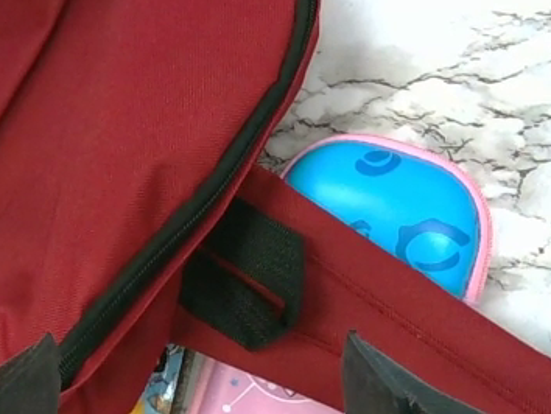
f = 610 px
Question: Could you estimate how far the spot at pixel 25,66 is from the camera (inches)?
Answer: 12.7 inches

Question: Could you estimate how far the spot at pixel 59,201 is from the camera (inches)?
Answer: 10.3 inches

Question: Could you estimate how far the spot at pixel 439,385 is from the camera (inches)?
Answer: 9.3 inches

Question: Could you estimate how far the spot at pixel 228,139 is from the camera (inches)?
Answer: 9.1 inches

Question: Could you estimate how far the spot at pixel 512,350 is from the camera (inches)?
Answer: 9.2 inches

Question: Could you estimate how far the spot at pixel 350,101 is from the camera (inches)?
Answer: 12.0 inches

